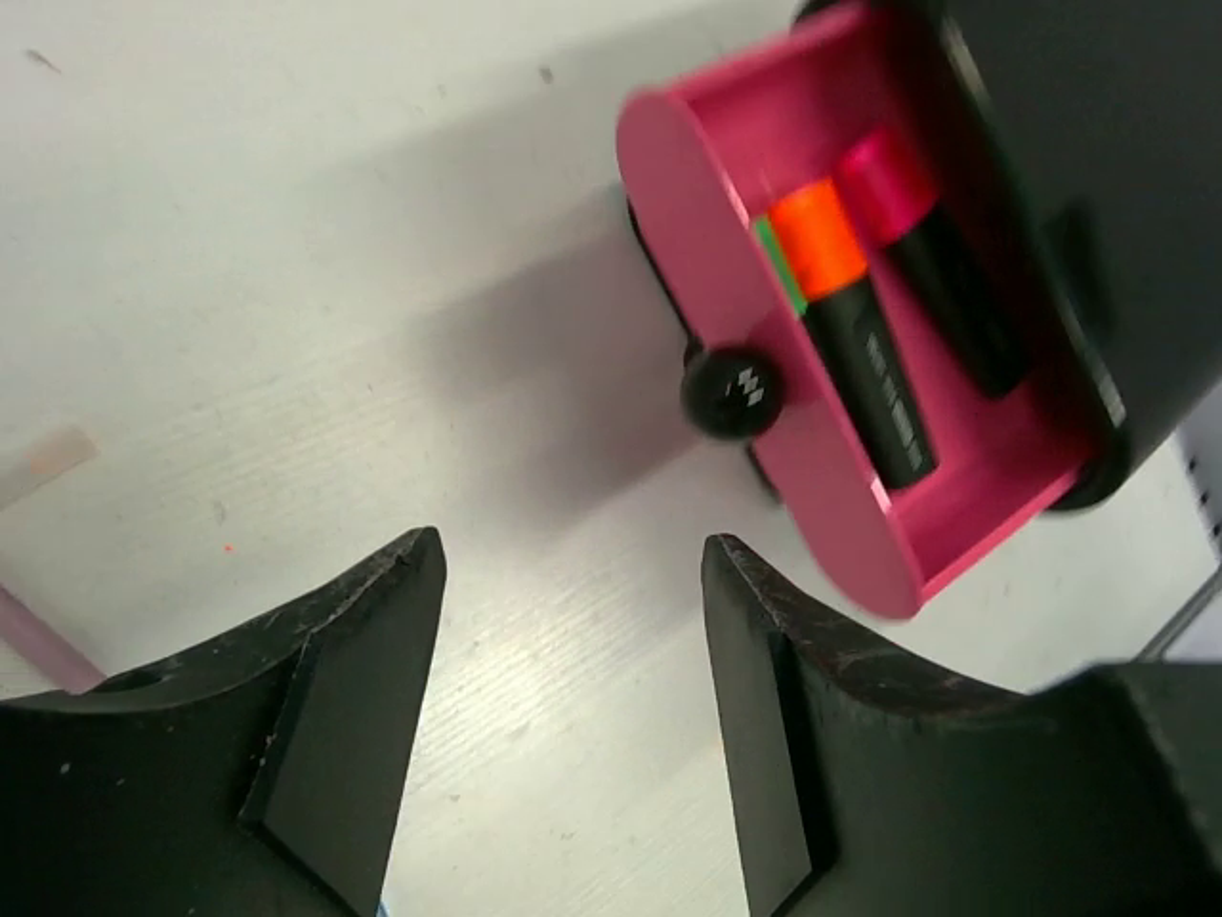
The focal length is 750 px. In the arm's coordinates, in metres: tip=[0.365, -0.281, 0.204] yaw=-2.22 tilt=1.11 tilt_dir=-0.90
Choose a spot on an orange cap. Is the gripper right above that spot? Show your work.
Orange cap: at (816, 237)
Going straight down, the gripper lands at: (388, 569)
Error right in the picture ≈ 0.098 m
Error up in the picture ≈ 0.104 m
Picture right, in the arm's axes = (cos(yaw), sin(yaw)) = (cos(-2.22), sin(-2.22)) = (-0.605, -0.797)
Picture up, in the arm's axes = (-sin(yaw), cos(yaw)) = (0.797, -0.605)
Move = error right × picture right + error up × picture up = 0.098 × (-0.605, -0.797) + 0.104 × (0.797, -0.605) = (0.024, -0.141) m
Target = tip + move = (0.365, -0.281) + (0.024, -0.141) = (0.389, -0.422) m
Length of the move = √(0.024² + (-0.141)²) = 0.143 m
Lined up (within 0.02 m)? 0.143 ≥ 0.02, so no
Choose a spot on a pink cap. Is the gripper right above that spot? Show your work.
Pink cap: at (884, 182)
Going straight down, the gripper lands at: (388, 569)
Error right in the picture ≈ 0.127 m
Error up in the picture ≈ 0.128 m
Picture right, in the arm's axes = (cos(yaw), sin(yaw)) = (cos(-2.22), sin(-2.22)) = (-0.605, -0.797)
Picture up, in the arm's axes = (-sin(yaw), cos(yaw)) = (0.797, -0.605)
Move = error right × picture right + error up × picture up = 0.127 × (-0.605, -0.797) + 0.128 × (0.797, -0.605) = (0.025, -0.179) m
Target = tip + move = (0.365, -0.281) + (0.025, -0.179) = (0.390, -0.460) m
Length of the move = √(0.025² + (-0.179)²) = 0.181 m
Lined up (within 0.02 m)? 0.181 ≥ 0.02, so no
